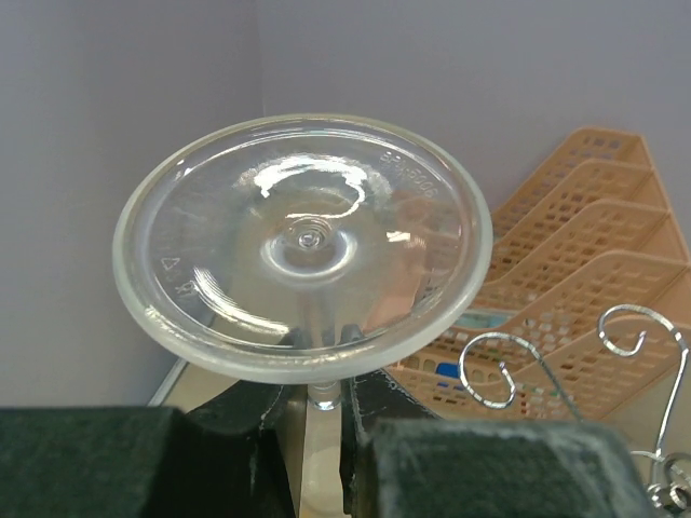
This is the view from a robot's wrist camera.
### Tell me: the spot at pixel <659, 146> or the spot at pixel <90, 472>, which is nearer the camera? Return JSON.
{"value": "spot at pixel <90, 472>"}

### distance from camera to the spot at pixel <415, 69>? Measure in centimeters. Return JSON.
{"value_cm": 59.9}

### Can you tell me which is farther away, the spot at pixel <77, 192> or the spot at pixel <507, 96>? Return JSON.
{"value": "spot at pixel <507, 96>"}

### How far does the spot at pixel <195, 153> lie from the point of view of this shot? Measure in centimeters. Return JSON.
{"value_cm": 9.4}

